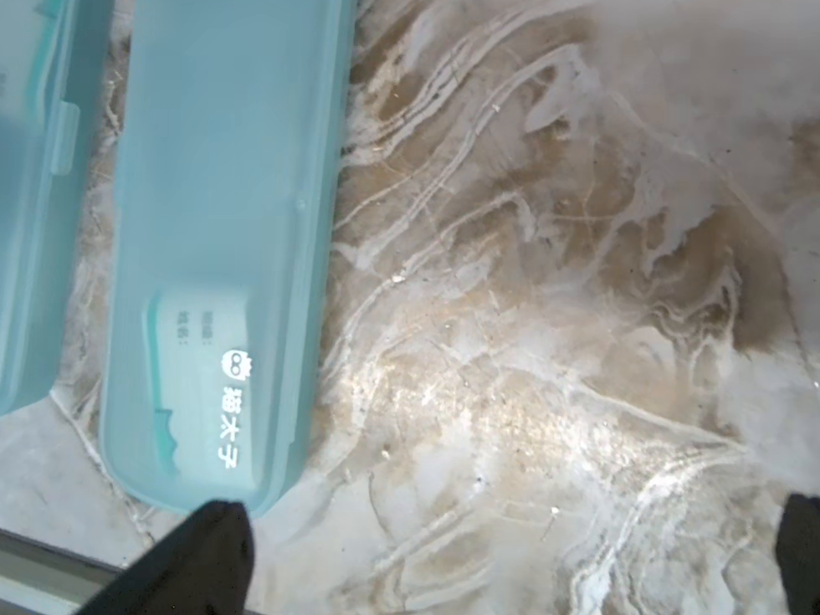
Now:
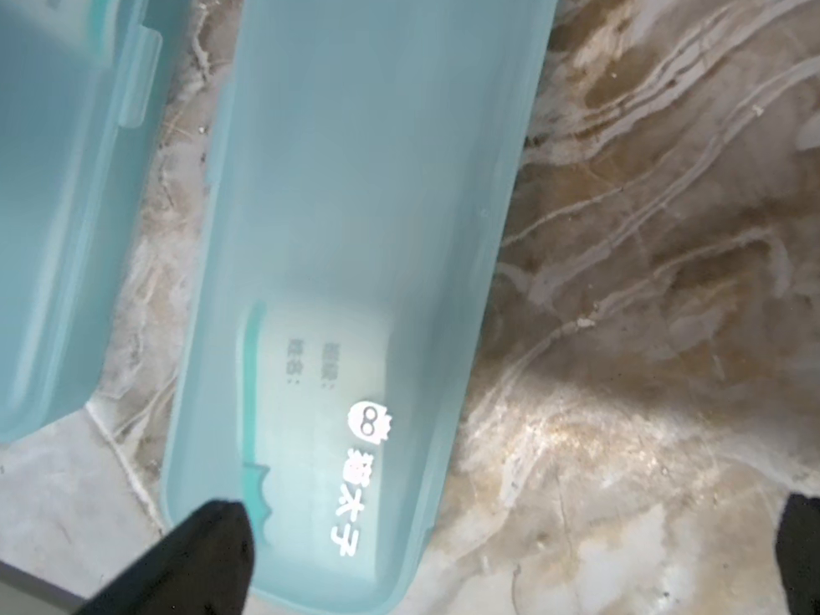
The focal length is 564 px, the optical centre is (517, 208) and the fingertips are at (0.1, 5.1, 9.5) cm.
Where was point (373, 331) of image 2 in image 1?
[237, 300]
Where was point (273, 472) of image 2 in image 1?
[174, 413]
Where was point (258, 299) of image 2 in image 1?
[157, 290]
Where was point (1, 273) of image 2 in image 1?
out of view
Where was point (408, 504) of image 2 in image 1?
[272, 424]
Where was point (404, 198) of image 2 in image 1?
[250, 201]
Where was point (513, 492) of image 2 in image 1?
[362, 416]
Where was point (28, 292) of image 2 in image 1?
out of view
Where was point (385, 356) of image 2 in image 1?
[245, 316]
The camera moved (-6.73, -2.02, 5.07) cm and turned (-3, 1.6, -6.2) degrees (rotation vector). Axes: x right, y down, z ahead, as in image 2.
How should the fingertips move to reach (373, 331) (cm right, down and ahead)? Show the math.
Match in image 1: (237, 300)
Lens distortion: small
Corrected for the turn = (237, 300) rotated by (3, -1.6, 6.2) degrees = (212, 239)
Disparity in x = 212 − 373 = -161 px
Pixels from centre = 212 − 517 = -305 px
Depth = (focal length × move right − pixels from centre × move ahead) ÷ disparity = (564 × (-6.73) − (-305) × 5.07) ÷ (-161) = (-3795.72 − (-1546.35)) ÷ (-161) = -2249.37 ÷ (-161) = 14.0 cm
Right of the camera ≈ -3.6 cm
Down from the camera ≈ 2.9 cm
Offset = (right, down, depth) − fingertips = (-3.6, 2.9, 14.0) − (0.1, 5.1, 9.5) = (-3.7, -2.2, 4.5) cm
Would closing now pinch that exact spot? no
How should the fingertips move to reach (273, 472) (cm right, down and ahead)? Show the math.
Match in image 1: (174, 413)
Lens distortion: small
Corrected for the turn = (174, 413) rotated by (3, -1.6, 6.2) degrees = (139, 345)
Disparity in x = 139 − 273 = -134 px
Pixels from centre = 139 − 517 = -378 px
Depth = (focal length × move right − pixels from centre × move ahead) ÷ disparity = (564 × (-6.73) − (-378) × 5.07) ÷ (-134) = (-3795.72 − (-1916.46)) ÷ (-134) = -1879.26 ÷ (-134) = 14.0 cm
Right of the camera ≈ -6.1 cm
Down from the camera ≈ 6.1 cm
Offset = (right, down, depth) − fingertips = (-6.1, 6.1, 14.0) − (0.1, 5.1, 9.5) = (-6.2, 1.0, 4.5) cm
Would closing now pinch that exact spot? no
